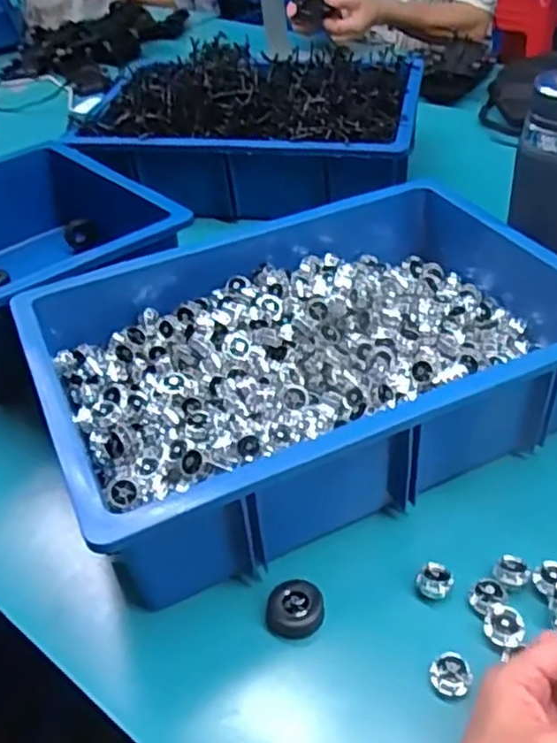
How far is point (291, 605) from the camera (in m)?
0.455
